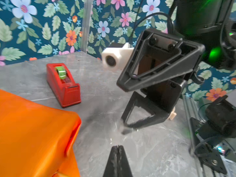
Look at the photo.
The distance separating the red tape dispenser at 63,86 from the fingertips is 26.6 cm.
